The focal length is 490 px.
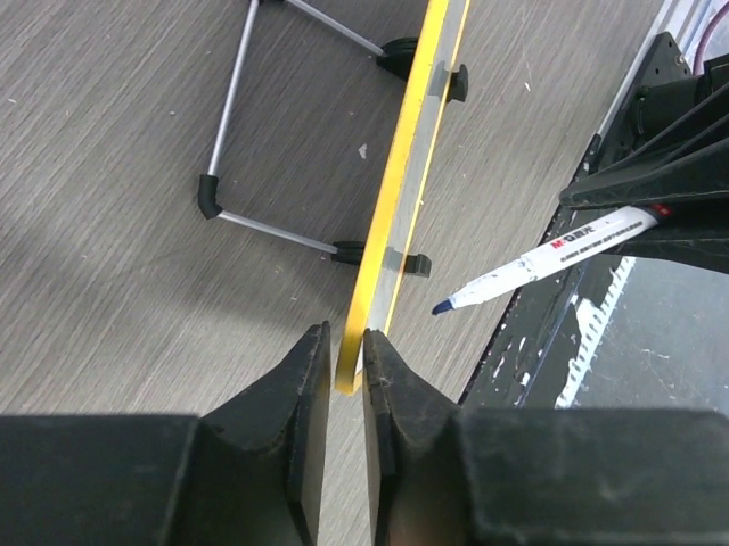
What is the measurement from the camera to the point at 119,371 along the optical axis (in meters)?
0.277

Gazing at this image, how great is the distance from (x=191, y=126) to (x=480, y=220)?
24.0 cm

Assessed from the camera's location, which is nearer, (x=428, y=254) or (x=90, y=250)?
(x=90, y=250)

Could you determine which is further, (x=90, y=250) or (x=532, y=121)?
(x=532, y=121)

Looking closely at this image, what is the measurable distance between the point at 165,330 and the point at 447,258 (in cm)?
22.0

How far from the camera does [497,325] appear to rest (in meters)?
0.434

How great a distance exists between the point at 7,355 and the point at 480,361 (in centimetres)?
33.9

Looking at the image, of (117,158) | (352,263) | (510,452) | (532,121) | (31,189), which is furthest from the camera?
(532,121)

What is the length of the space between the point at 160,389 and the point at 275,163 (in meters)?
0.158

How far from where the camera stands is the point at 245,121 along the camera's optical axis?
308mm

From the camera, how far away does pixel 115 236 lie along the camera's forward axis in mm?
273

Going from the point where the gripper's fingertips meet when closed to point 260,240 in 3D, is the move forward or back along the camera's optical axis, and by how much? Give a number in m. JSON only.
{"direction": "forward", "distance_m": 0.168}

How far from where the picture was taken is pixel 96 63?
0.865ft

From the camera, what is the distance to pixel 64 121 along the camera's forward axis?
257 mm

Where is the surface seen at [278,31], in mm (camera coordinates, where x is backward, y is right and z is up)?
(-317, -56, 157)

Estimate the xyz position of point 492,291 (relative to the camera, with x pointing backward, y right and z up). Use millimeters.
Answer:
(-160, 41, -6)

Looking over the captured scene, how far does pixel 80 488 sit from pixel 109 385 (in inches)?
10.98

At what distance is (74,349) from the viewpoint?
0.868ft

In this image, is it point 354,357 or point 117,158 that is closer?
point 354,357

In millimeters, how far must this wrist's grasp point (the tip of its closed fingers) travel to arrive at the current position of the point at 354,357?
12

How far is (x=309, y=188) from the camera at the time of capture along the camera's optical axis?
33.3cm

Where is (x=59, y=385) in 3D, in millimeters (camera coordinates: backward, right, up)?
(-261, -166, -61)

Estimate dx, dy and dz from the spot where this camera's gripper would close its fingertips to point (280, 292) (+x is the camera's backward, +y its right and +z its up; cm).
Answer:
(-17.7, -4.9, 0.6)

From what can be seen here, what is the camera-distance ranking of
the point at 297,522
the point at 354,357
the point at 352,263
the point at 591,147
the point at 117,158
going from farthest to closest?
the point at 591,147 → the point at 352,263 → the point at 117,158 → the point at 354,357 → the point at 297,522

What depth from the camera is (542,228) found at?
0.459m

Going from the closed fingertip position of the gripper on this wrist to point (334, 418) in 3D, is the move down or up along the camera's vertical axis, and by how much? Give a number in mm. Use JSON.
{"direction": "down", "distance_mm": 86}

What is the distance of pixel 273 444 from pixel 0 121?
0.895 feet
